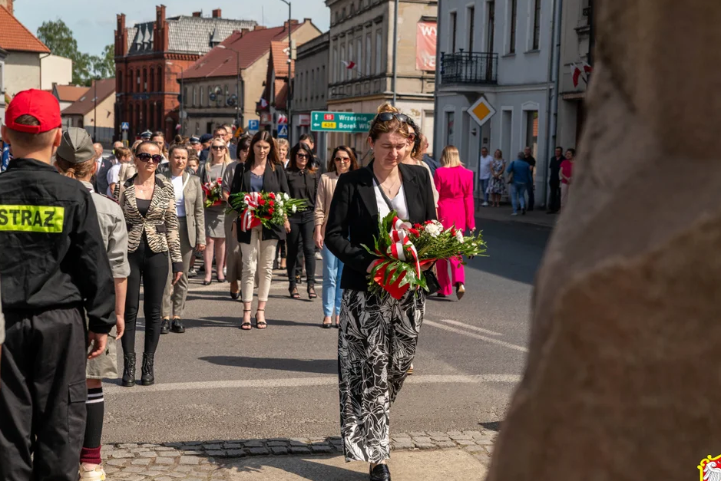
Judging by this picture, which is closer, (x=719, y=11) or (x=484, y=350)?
(x=719, y=11)

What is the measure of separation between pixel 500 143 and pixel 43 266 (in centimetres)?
3497

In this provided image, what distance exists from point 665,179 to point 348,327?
4342 mm

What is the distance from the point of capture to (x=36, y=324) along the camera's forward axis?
13.8 feet

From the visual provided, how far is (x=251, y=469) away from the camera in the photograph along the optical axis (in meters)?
6.06

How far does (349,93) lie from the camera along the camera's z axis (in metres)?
67.2

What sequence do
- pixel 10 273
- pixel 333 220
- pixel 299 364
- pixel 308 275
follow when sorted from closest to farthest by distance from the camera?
pixel 10 273 → pixel 333 220 → pixel 299 364 → pixel 308 275

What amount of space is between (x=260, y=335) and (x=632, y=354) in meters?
9.39

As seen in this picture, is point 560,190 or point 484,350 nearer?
point 484,350

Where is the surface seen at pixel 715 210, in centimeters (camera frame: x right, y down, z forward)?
(54, -5, 161)

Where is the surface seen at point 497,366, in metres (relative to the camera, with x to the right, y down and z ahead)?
(1.19, 1.10, 9.25)

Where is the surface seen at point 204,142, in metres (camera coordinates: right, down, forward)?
(-3.05, -1.92, 20.65)

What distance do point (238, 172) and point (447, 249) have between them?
675 centimetres

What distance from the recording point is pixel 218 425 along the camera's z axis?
7121 mm

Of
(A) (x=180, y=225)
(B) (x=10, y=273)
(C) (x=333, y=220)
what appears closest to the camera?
(B) (x=10, y=273)

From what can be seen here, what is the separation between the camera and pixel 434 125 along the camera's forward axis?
46484 mm

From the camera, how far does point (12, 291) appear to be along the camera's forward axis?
13.7 ft

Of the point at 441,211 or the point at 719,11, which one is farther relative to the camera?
the point at 441,211

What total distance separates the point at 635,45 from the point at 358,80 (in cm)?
6330

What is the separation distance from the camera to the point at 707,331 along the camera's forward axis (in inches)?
63.5

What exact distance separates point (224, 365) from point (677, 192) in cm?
782

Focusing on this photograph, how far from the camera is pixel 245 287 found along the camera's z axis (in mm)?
11176

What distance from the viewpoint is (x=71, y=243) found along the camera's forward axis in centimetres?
432
